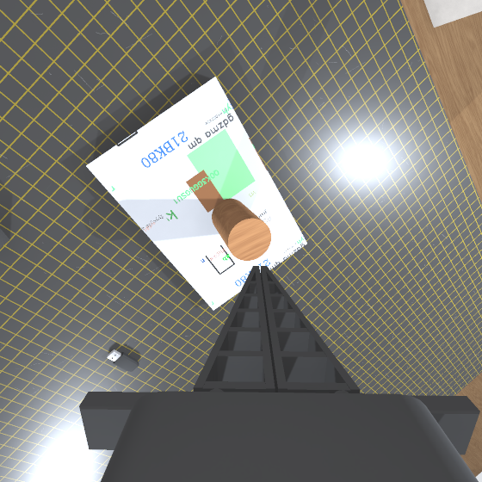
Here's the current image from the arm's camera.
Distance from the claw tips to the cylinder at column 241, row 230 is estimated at 4 inches.
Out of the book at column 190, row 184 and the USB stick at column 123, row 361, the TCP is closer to the book.
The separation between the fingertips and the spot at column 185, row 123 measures 7 inches.
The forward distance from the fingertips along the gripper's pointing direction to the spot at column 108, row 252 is 6 inches.
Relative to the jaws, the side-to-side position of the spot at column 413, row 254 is 10 inches right.
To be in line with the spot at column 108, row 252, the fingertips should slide 6 inches left.
